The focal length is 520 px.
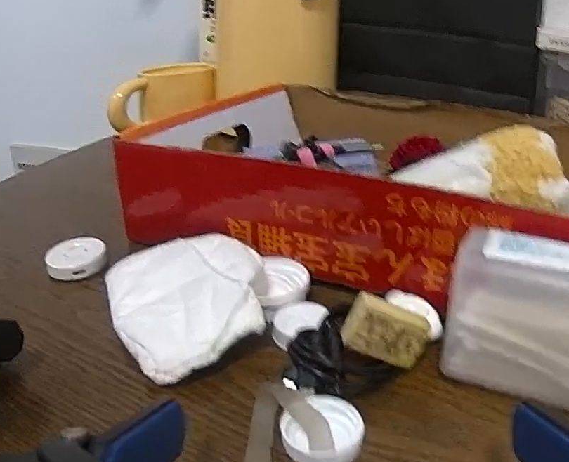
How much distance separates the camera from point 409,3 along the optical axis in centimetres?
57.9

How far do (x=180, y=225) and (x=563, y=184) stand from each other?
0.220m

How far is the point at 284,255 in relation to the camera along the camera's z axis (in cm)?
28.4

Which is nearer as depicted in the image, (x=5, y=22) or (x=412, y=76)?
(x=412, y=76)

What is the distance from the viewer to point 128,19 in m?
0.932

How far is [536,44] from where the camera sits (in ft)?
1.675

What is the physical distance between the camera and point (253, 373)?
22.2 centimetres

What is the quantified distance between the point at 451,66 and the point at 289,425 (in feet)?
1.682

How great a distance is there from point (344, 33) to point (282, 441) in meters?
0.559

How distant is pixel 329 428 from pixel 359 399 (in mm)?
33

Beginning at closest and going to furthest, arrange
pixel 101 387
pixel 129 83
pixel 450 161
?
pixel 101 387 < pixel 450 161 < pixel 129 83

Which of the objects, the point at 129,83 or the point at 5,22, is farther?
the point at 5,22

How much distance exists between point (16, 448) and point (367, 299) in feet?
0.519

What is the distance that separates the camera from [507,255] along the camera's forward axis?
0.600ft

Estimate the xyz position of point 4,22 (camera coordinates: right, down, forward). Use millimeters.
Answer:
(-730, -544, 1128)

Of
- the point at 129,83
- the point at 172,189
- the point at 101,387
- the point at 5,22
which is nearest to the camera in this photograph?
the point at 101,387

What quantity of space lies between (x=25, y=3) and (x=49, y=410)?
1194 mm

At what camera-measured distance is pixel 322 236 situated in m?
0.266

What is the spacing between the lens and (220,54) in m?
0.566

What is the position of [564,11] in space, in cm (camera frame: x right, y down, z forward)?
(35.4, -30.0, 57.2)

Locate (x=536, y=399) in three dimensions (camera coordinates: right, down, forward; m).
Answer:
(0.103, 0.069, 0.190)

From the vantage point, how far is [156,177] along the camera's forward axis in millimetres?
306

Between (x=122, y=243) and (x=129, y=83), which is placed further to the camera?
(x=129, y=83)
